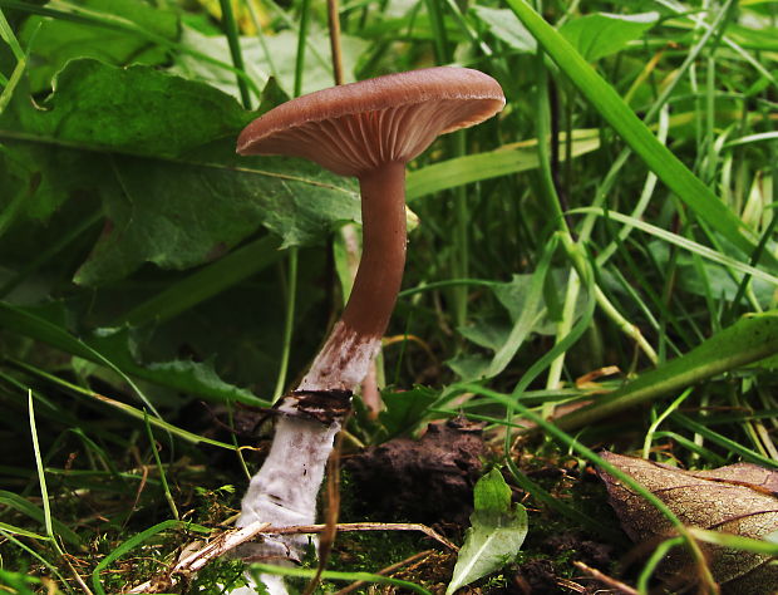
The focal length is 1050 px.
Does the mushroom stem near <331, 377> fit in 0.02 m of space side to side? True or false? Answer: True
How long is the mushroom stem near <331, 377>, measured along its longest visible side? Measure in m. Answer: 0.079
Length of the mushroom? Measure in m. Answer: 0.088
Depth reading at the mushroom cap near <375, 119>? Measure in m. Answer: 0.180
